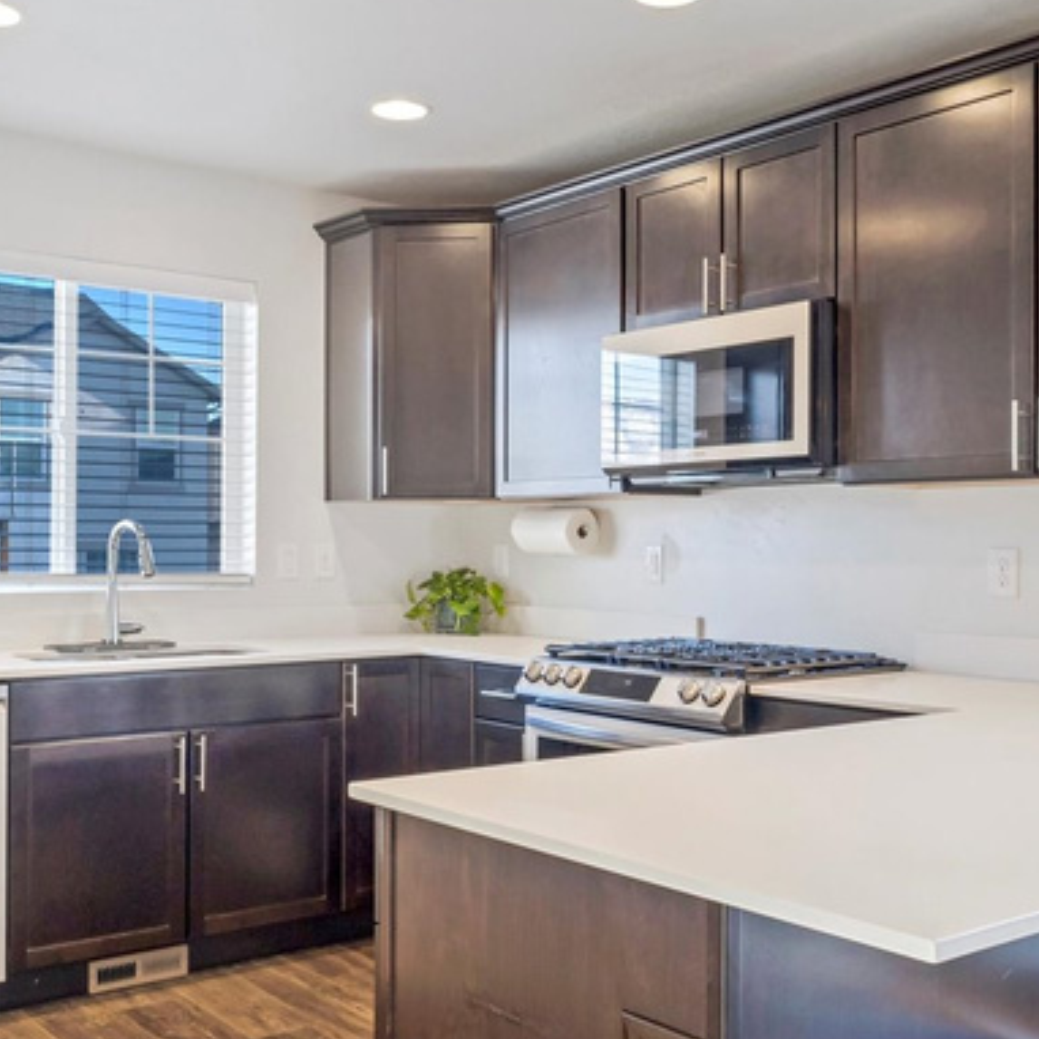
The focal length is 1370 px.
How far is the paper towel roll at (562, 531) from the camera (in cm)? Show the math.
Edge pixels: (510, 534), (602, 529)
Physical size ≈ 31.0 cm
Apparent size = √((602 − 510)² + (534 − 529)²) = 92 px
Distance = focal length × physical size ÷ apparent size = 1370 × 31.0 ÷ 92 = 461.6 cm
